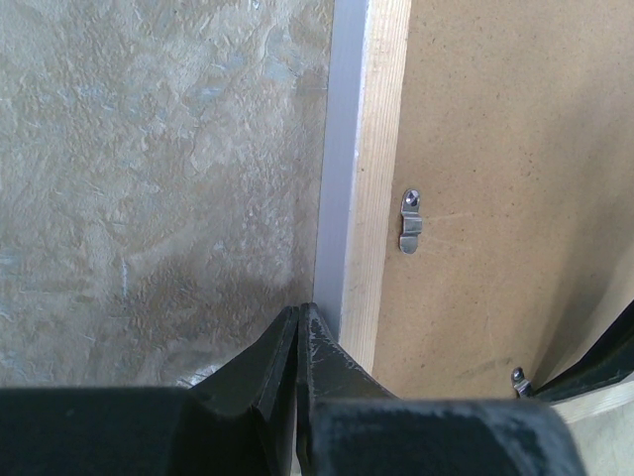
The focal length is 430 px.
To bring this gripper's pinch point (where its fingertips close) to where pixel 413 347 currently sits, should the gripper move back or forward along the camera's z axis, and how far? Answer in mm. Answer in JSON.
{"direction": "forward", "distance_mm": 28}

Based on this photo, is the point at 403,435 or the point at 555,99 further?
the point at 555,99

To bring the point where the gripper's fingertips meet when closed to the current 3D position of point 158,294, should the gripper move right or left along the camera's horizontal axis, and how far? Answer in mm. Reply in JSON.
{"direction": "left", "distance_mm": 42}

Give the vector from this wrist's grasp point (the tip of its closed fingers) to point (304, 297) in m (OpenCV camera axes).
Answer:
(0.001, -0.006, 0.003)

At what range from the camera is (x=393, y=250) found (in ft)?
0.525

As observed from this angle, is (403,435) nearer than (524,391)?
Yes

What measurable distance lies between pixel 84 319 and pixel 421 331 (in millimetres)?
123

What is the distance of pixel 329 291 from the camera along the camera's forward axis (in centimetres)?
14.6

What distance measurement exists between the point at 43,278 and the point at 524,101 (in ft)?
0.595

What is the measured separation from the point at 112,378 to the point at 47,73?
8.6 centimetres

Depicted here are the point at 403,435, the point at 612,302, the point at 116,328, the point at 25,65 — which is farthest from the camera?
the point at 612,302

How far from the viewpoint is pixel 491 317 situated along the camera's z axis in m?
0.194

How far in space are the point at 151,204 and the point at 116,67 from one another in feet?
0.121

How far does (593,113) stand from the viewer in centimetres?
19.3

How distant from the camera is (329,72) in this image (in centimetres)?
13.8

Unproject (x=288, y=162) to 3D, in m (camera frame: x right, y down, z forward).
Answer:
(-0.009, -0.024, 0.138)

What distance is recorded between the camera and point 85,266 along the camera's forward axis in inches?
4.66

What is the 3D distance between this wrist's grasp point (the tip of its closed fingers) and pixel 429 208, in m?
0.064

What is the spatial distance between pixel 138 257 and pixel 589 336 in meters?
0.238

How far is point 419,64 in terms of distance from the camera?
0.147 metres

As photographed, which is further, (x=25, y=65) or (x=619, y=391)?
(x=619, y=391)

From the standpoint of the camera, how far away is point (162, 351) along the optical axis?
133 mm

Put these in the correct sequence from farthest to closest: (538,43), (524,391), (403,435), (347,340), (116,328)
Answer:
(524,391) > (538,43) > (347,340) > (116,328) > (403,435)

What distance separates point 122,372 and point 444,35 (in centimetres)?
15.4

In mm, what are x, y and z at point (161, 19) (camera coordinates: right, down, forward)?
(-41, -58, 114)

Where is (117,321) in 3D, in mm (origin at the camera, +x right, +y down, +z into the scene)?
(-59, 25, 125)

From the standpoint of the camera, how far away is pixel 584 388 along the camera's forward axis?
0.184m
